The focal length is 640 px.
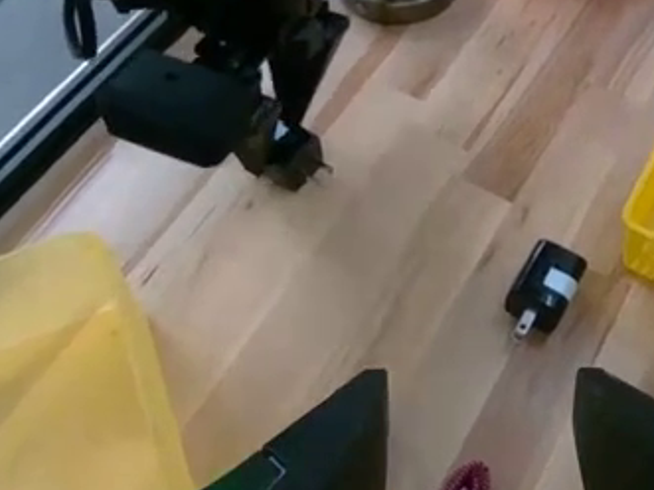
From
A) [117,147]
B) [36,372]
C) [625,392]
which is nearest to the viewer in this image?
[625,392]

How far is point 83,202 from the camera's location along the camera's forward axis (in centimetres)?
44.3

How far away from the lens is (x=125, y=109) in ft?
0.912

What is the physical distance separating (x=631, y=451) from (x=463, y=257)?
31.9 cm

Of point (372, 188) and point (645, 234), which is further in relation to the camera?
point (372, 188)

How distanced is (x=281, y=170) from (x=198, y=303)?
0.314 feet

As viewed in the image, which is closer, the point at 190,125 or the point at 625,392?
the point at 625,392

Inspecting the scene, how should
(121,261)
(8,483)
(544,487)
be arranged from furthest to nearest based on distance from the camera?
(121,261), (8,483), (544,487)

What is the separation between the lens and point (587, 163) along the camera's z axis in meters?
0.414

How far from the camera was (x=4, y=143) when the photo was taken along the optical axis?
1.500ft

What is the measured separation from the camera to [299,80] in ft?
1.085

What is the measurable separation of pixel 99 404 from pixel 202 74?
7.63 inches

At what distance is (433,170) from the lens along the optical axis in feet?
1.393

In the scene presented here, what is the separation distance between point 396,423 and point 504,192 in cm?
16.8

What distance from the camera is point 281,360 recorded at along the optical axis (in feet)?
1.219

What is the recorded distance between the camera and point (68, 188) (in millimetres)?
450

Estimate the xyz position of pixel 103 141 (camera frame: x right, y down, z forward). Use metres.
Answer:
(-0.147, -0.069, 0.468)

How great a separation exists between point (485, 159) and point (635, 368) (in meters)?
0.169

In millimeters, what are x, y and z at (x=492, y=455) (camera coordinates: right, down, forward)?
(89, 113, 328)

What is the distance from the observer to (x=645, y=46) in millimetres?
460

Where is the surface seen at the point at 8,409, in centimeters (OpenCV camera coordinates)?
(-17.2, 9.2, 37.8)

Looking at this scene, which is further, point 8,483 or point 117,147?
point 117,147

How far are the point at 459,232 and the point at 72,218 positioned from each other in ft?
0.804
